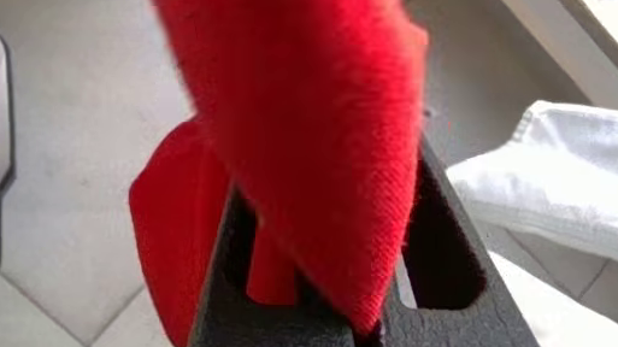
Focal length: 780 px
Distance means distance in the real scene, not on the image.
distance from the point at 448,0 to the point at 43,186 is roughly 666 millimeters
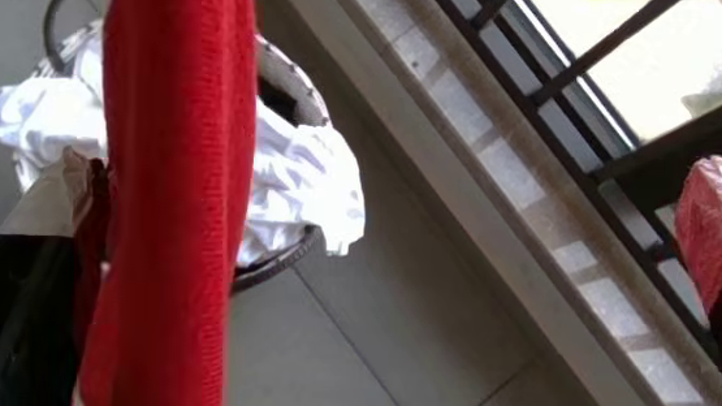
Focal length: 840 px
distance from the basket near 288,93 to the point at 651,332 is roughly 564 millimeters
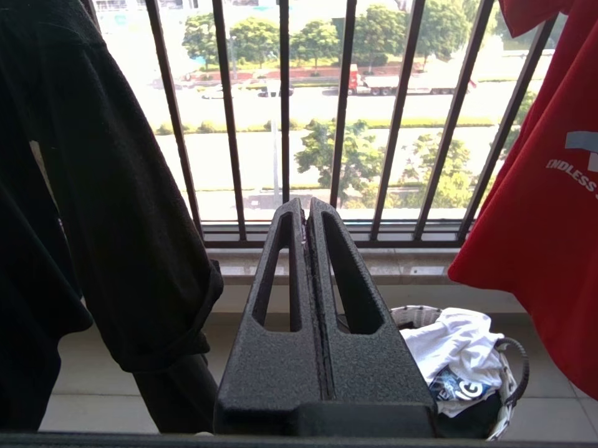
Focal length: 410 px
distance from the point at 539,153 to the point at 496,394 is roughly 599 millimeters
